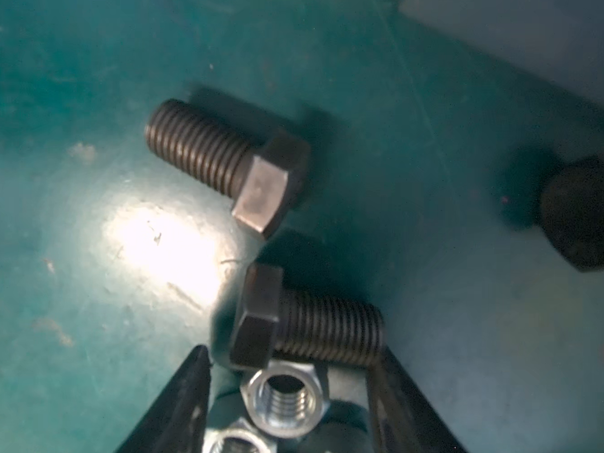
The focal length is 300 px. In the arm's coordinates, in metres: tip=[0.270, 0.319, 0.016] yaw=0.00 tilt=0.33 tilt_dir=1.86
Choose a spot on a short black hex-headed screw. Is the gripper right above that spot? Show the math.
Short black hex-headed screw: pixel (307, 319)
Where the gripper would land: (293, 370)
Gap right in the image ~ 0.004 m
Gap up in the image ~ 0.023 m
Image right, in the arm's axes = (cos(yaw), sin(yaw)) = (cos(0.00), sin(0.00)) = (1.000, 0.000)
Image up, in the arm's axes = (-sin(yaw), cos(yaw)) = (0.000, 1.000)
Move = gap right * image right + gap up * image up = 0.004 * (1.000, 0.000) + 0.023 * (0.000, 1.000) = (0.004, 0.023) m
New position = tip + move = (0.270, 0.319) + (0.004, 0.023) = (0.274, 0.342) m
Distance to move = sqrt(0.004**2 + 0.023**2) = 0.023 m
Lined up (within 0.02 m)? 0.023 >= 0.02, so no
